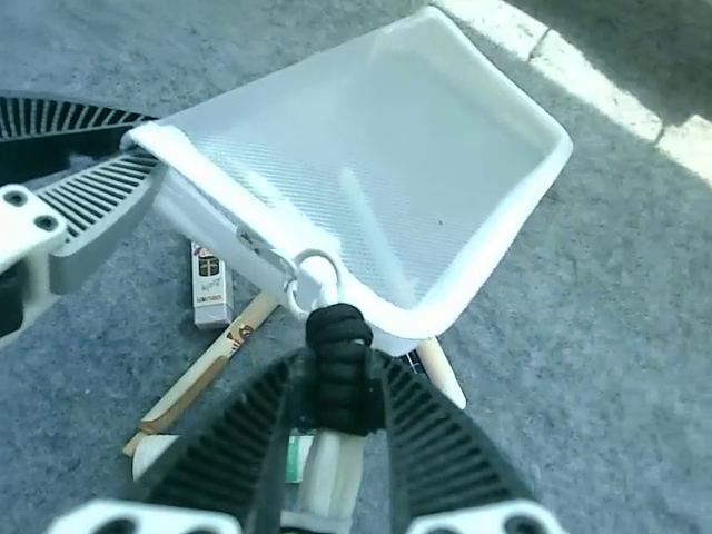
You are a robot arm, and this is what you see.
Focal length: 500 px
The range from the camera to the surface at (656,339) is 266 millimetres.
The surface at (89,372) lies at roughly 238 millimetres from the camera.
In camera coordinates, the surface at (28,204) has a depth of 128 millimetres.
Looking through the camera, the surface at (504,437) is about 242 millimetres away.
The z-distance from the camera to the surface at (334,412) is 119 millimetres.
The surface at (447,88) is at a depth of 286 millimetres.
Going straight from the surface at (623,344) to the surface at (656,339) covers 19 millimetres.
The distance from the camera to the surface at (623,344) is 264 millimetres.
